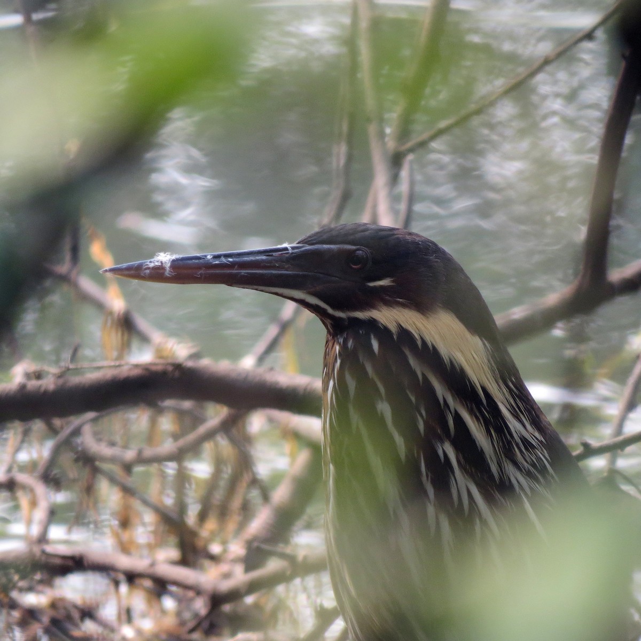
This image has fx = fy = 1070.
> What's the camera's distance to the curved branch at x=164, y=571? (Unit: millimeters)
About 455mm.
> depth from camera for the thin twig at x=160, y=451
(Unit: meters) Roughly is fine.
I'd say 0.47m.
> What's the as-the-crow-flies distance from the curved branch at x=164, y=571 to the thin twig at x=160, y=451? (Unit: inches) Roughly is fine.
Somewhere around 2in.
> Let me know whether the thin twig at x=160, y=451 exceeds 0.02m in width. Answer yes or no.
no
